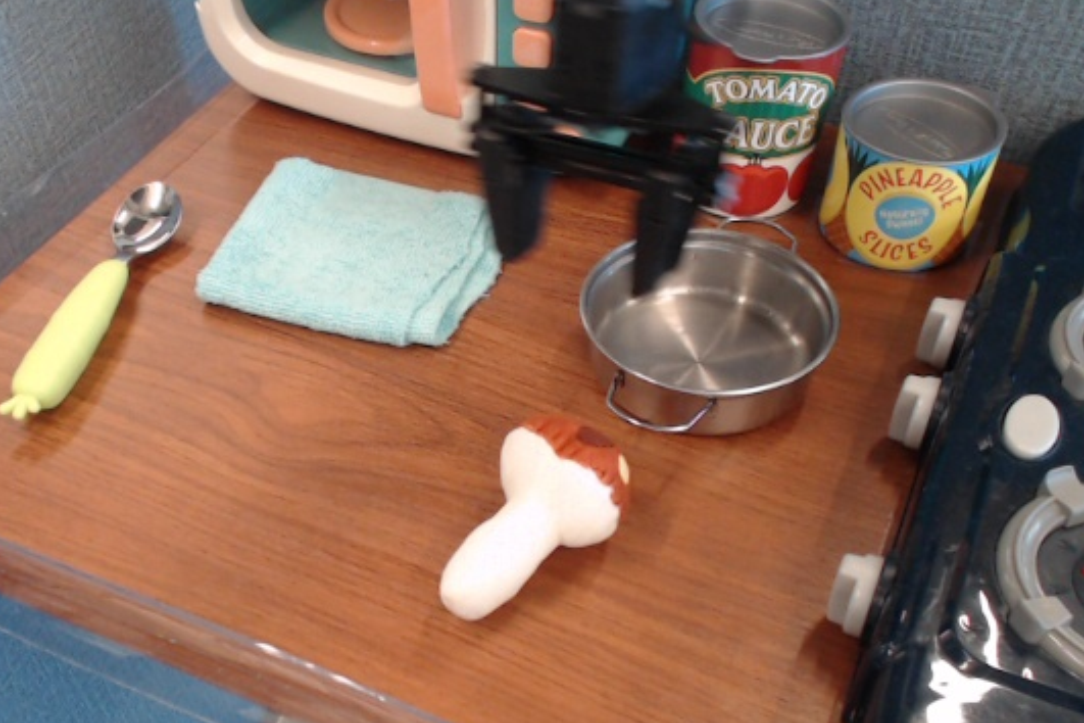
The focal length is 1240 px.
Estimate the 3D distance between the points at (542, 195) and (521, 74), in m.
0.049
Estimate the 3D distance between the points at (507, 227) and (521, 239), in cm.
1.0
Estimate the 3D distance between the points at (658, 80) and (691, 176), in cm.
4.0
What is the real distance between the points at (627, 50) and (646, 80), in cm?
2.3
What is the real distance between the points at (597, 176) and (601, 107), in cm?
3.0
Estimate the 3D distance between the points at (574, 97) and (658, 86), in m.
0.035
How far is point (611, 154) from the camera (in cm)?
43.6
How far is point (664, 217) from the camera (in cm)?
42.4
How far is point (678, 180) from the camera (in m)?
0.414
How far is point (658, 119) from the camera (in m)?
0.415
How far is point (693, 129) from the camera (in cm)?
40.9
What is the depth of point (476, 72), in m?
0.448
